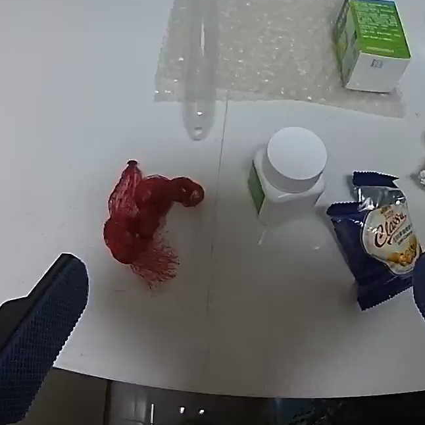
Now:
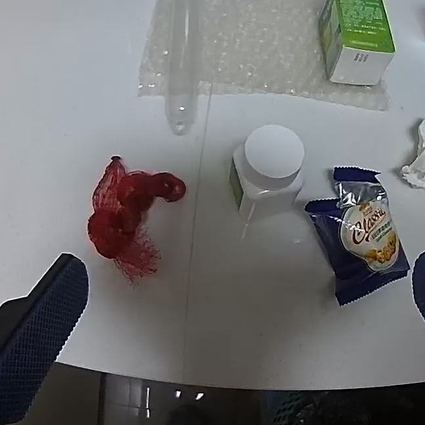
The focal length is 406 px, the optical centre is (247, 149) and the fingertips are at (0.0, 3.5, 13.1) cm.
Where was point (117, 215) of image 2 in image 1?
[134, 219]
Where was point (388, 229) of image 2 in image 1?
[409, 233]
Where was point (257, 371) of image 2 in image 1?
[278, 378]
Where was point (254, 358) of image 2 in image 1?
[275, 365]
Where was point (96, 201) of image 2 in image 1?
[112, 205]
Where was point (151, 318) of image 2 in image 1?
[170, 323]
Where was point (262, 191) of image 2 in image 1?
[283, 194]
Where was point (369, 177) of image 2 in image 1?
[387, 182]
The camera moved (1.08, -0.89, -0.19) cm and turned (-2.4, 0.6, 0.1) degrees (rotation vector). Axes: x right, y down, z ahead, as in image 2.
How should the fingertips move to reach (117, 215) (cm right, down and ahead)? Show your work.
Match in image 1: (134, 219)
Lens distortion: too large to triangulate
Depth ≈ 25.9 cm
Right of the camera ≈ -8.7 cm
Down from the camera ≈ 4.4 cm
Offset = (right, down, depth) - fingertips = (-8.7, 4.4, 25.9) - (0.0, 3.5, 13.1) = (-8.7, 0.9, 12.8) cm
Would closing now pinch that exact spot? no
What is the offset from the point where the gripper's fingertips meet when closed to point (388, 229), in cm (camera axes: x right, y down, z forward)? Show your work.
Match in image 1: (409, 233)
Lens distortion: too large to triangulate
Depth ≈ 25.9 cm
Right of the camera ≈ 9.5 cm
Down from the camera ≈ 5.4 cm
Offset = (right, down, depth) - fingertips = (9.5, 5.4, 25.9) - (0.0, 3.5, 13.1) = (9.5, 1.9, 12.8) cm
Would closing now pinch that exact spot? no
